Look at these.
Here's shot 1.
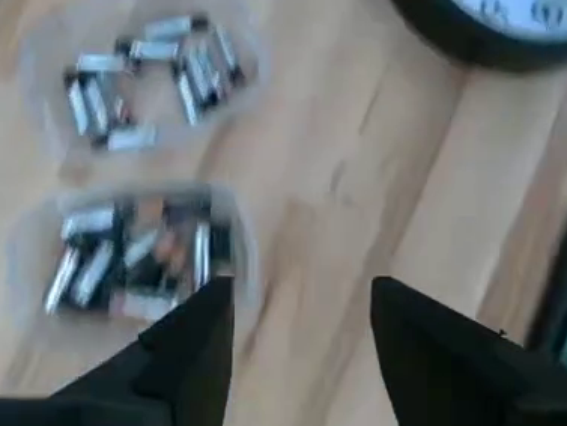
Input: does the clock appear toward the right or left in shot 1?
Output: right
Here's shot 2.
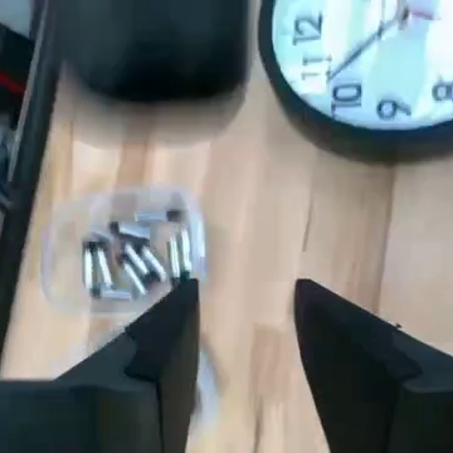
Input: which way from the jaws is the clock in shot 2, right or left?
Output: right
